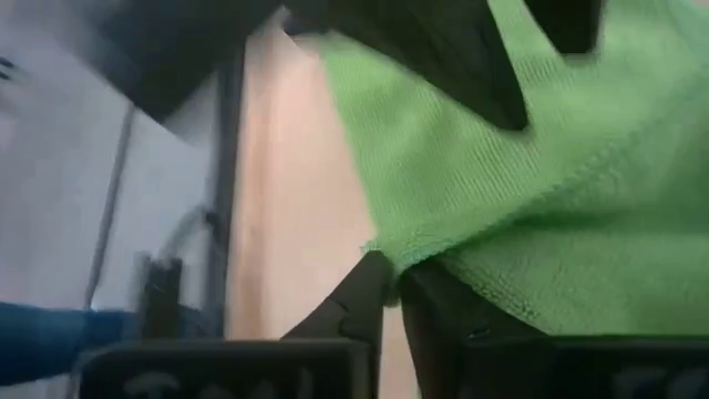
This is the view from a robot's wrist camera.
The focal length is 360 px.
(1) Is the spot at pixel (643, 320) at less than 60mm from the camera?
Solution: No
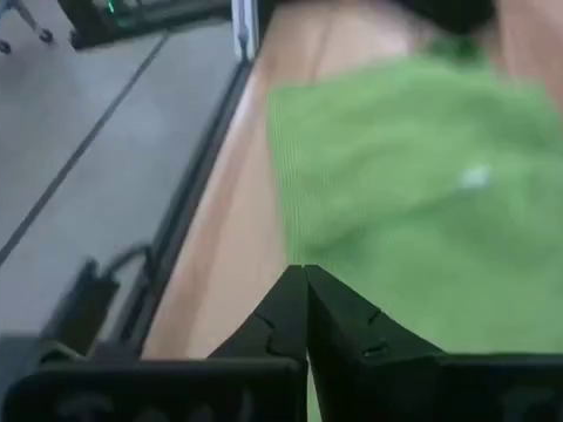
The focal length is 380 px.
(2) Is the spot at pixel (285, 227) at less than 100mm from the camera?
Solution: No
